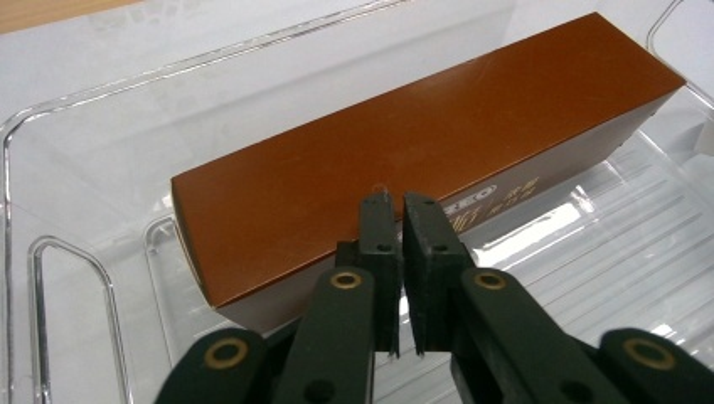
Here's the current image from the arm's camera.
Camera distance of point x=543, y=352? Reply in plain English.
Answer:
The distance from the camera to point x=543, y=352 is 5.1 cm.
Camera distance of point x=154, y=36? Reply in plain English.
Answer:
The distance from the camera to point x=154, y=36 is 24.2 cm.
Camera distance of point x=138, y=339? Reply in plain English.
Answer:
The distance from the camera to point x=138, y=339 is 15.1 cm.
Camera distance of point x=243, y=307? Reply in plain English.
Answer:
The distance from the camera to point x=243, y=307 is 9.4 cm.
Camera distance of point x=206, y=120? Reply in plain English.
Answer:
The distance from the camera to point x=206, y=120 is 20.6 cm.
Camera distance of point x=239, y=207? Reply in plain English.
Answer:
The distance from the camera to point x=239, y=207 is 10.8 cm.
